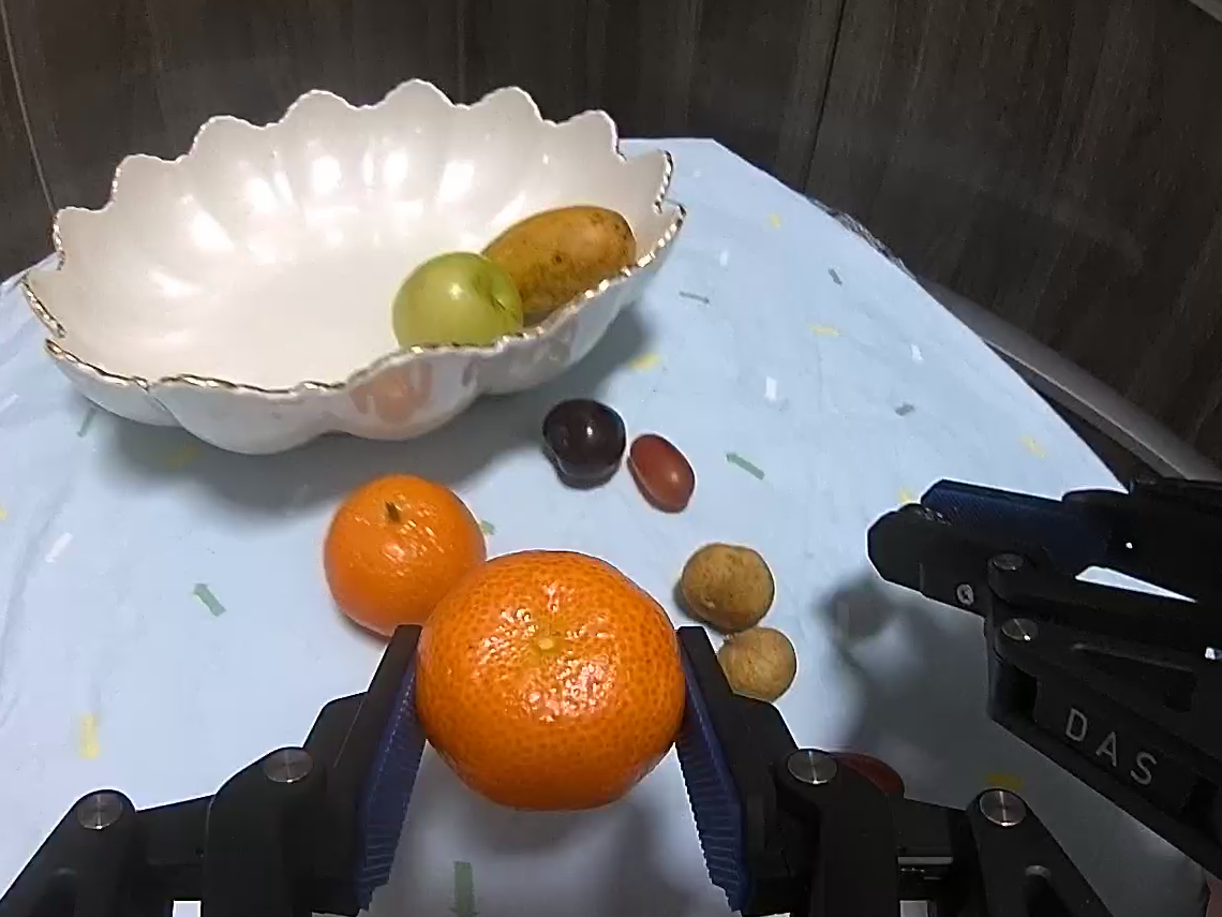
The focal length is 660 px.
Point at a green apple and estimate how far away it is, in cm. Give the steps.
Position in the image: (458, 299)
Opposite edges: (394, 300), (519, 297)
Span in the image = sqrt((519 - 394)**2 + (300 - 297)**2) = 125 px
Actual span ~ 4.5 cm
Depth = focal length * actual span / span in the image = 660 * 4.5 / 125 = 23.8 cm
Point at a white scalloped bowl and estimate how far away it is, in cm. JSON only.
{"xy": [225, 295], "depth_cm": 28.7}
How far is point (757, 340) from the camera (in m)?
0.286
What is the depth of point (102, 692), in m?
0.157
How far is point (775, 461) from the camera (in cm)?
23.4
